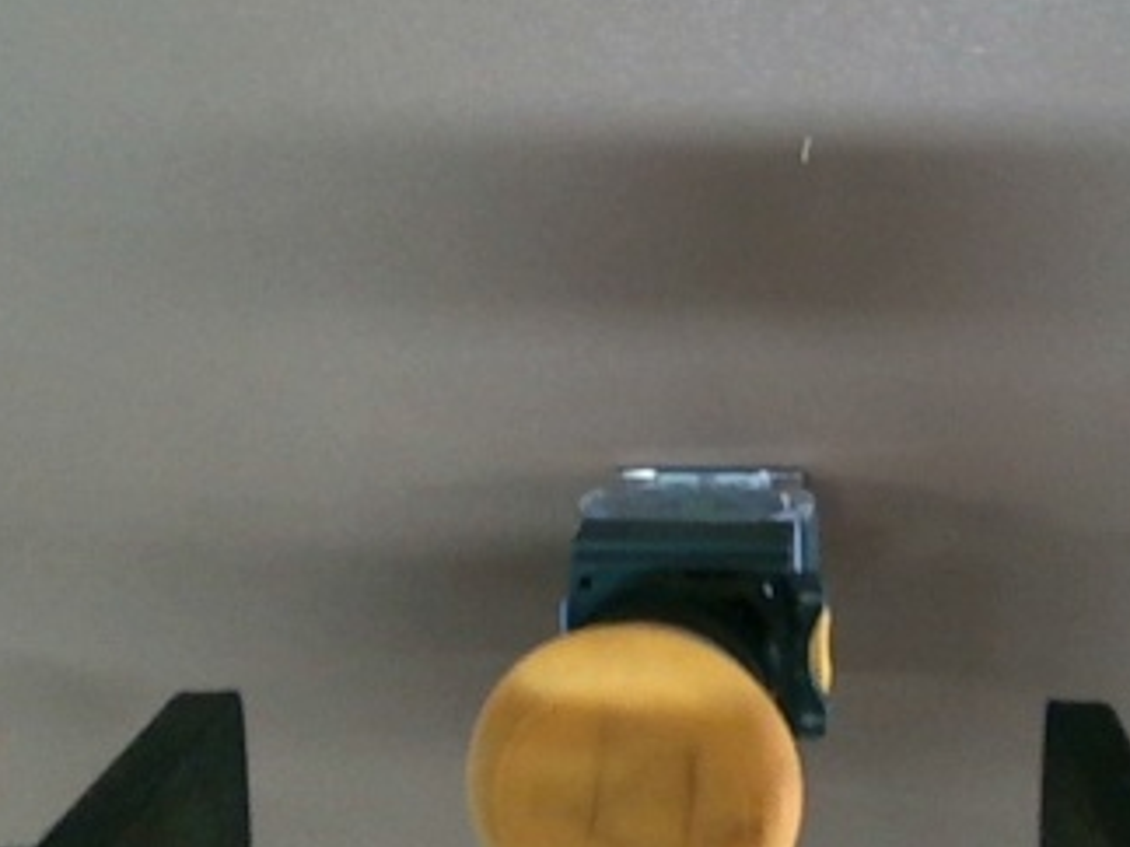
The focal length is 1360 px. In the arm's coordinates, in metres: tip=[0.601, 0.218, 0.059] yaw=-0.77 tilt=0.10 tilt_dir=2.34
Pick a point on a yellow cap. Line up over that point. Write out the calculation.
Yellow cap: pixel (634, 764)
Going straight down, the gripper lands at: (657, 736)
Error right in the picture ≈ -0.001 m
Error up in the picture ≈ 0.004 m
Picture right, in the arm's axes = (cos(yaw), sin(yaw)) = (cos(-0.77), sin(-0.77)) = (0.718, -0.696)
Picture up, in the arm's axes = (-sin(yaw), cos(yaw)) = (0.696, 0.718)
Move = error right · picture right + error up · picture up = -0.001 · (0.718, -0.696) + 0.004 · (0.696, 0.718) = (0.002, 0.004) m
Goal = tip + move = (0.601, 0.218) + (0.002, 0.004) = (0.603, 0.222) m
Distance to move = √(0.002² + 0.004²) = 0.004 m
Lined up already (within 0.02 m)? 0.004 < 0.02, so yes
